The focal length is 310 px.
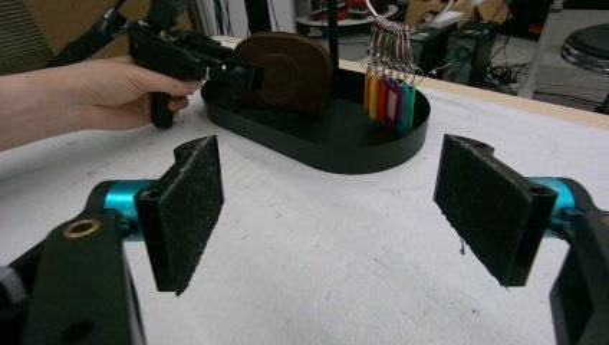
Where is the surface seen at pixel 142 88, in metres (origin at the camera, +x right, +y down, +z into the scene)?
(-0.166, -0.086, 0.320)

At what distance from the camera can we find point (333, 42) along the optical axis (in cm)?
37.4

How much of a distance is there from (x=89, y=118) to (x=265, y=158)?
0.189 metres

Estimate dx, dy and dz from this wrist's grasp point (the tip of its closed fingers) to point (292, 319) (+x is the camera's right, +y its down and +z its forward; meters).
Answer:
(-0.016, 0.082, 0.074)

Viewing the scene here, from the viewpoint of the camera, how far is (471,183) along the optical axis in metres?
0.094

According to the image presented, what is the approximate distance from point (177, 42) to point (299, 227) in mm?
233

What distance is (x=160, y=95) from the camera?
351 millimetres

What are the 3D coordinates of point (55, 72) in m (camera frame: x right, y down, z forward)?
(-0.234, -0.093, 0.291)

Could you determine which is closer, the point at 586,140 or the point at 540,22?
the point at 586,140

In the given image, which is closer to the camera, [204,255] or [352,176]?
[204,255]

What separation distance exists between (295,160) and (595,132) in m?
0.291

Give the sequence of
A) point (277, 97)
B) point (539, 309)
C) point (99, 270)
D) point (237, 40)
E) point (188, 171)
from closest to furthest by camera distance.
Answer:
point (99, 270)
point (188, 171)
point (539, 309)
point (277, 97)
point (237, 40)

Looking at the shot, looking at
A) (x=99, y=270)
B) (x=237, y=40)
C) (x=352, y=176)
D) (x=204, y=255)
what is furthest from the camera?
(x=237, y=40)

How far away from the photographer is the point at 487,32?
1.537 meters

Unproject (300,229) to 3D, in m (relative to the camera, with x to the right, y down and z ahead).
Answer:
(-0.003, 0.044, 0.241)

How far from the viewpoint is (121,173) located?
32.3 cm

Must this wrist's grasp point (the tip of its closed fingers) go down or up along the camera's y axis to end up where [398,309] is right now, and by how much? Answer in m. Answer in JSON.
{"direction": "down", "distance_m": 0.076}

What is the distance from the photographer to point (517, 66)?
5.940 ft

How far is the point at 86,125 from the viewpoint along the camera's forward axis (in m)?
0.327

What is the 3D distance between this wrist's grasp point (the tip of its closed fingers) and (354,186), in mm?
166

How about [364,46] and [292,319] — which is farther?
[364,46]

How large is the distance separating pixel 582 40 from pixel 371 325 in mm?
1034

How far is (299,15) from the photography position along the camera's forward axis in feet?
9.800

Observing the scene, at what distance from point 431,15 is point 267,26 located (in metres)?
0.929

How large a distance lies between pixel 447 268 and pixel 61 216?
32.4cm

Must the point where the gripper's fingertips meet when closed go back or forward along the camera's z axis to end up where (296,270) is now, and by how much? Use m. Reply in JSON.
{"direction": "forward", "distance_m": 0.100}

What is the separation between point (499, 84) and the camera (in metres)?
1.792
